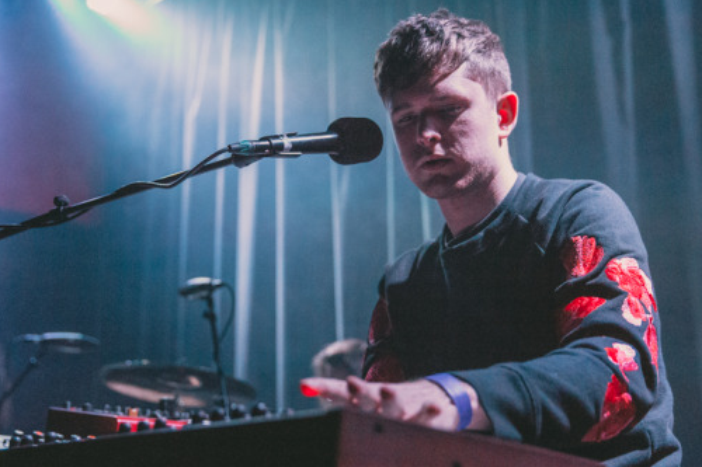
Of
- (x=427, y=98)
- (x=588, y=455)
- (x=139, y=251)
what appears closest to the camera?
(x=588, y=455)

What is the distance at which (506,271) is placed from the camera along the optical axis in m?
1.78

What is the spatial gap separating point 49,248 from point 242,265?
1.56 m

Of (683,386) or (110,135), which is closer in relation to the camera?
(683,386)

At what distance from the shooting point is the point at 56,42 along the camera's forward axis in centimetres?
622

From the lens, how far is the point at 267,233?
18.1 ft

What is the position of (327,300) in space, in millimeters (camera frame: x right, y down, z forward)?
(-150, 434, 4948)

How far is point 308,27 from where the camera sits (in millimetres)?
5520

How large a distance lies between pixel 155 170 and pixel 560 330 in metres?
5.49

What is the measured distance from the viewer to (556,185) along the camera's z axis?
1778 mm

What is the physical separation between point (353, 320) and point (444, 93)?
3.05 metres

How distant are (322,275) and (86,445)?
3.92 meters

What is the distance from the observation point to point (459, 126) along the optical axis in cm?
183

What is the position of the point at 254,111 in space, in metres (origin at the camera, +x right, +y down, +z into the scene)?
(-0.73, -0.92, 5.81)

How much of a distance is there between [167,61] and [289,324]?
9.30 feet

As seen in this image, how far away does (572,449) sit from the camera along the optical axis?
156 centimetres

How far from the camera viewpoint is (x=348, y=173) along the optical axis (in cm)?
501

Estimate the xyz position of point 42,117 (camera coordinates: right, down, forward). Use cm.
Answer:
(-247, -94, 606)

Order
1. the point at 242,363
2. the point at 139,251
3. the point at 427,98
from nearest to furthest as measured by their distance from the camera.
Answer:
the point at 427,98 < the point at 242,363 < the point at 139,251

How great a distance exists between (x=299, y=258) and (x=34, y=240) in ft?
7.06

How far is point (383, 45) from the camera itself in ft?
6.43

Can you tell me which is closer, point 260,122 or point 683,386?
point 683,386

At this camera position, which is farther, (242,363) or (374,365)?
(242,363)
